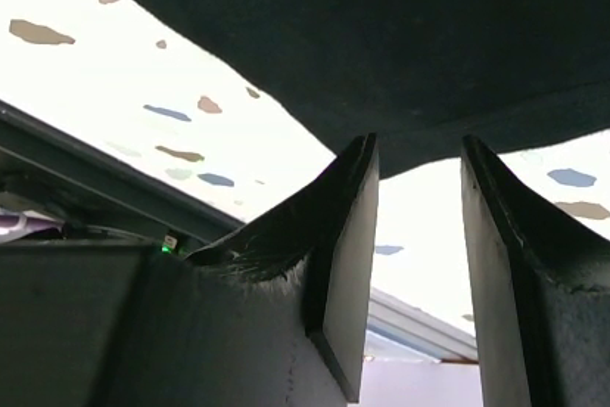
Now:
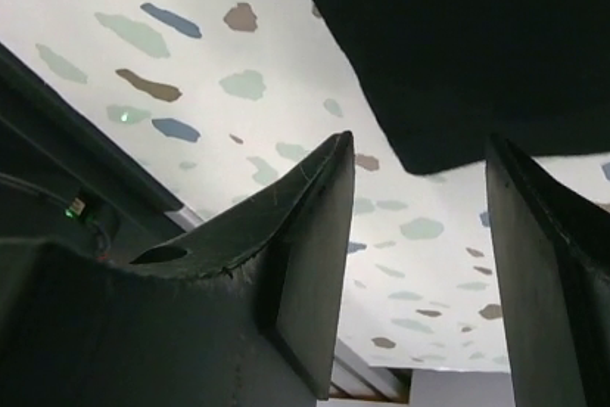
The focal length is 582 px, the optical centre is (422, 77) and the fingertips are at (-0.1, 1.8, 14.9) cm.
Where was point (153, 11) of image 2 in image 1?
[153, 108]
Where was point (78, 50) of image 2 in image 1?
[126, 138]
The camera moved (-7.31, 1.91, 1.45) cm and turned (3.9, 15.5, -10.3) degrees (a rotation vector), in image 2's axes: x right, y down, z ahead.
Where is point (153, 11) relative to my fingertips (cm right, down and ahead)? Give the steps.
Match in image 1: (153, 108)
Lens distortion: small
With the camera's turn undone = (153, 108) rotated by (-3.9, -15.5, 10.3) degrees = (-78, 83)
Shift in x = -78 - 153 = -231 px
Pixels from centre = -78 - 422 = -500 px
Depth = (focal length × move right - pixels from centre × move ahead) / shift = (582 × (-7.31) - (-500) × 1.45) / (-231) = (-4254.42 - (-725)) / (-231) = -3529.42 / (-231) = 15.3 cm
Right of the camera = (x - centre x) × depth / focal length = (153 - 422) × 15.3 / 582 = -7.1 cm
Down from the camera = (y - centre y) × depth / focal length = (11 - 77) × 15.3 / 582 = -1.7 cm
Offset = (right, down, depth) - fingertips = (-7.1, -1.7, 15.3) - (-0.1, 1.8, 14.9) = (-7.0, -3.5, 0.4) cm
Between the fingers? no
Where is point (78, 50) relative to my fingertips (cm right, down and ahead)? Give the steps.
Match in image 1: (126, 138)
Lens distortion: small
With the camera's turn undone = (126, 138) rotated by (-3.9, -15.5, 10.3) degrees = (-125, 113)
Shift in x = -125 - 78 = -203 px
Pixels from centre = -125 - 422 = -547 px
Depth = (focal length × move right - pixels from centre × move ahead) / shift = (582 × (-7.31) - (-547) × 1.45) / (-203) = (-4254.42 - (-793.15)) / (-203) = -3461.27 / (-203) = 17.1 cm
Right of the camera ≈ -10.3 cm
Down from the camera ≈ -0.8 cm
Offset = (right, down, depth) - fingertips = (-10.3, -0.8, 17.1) - (-0.1, 1.8, 14.9) = (-10.2, -2.6, 2.2) cm
Between the fingers? no
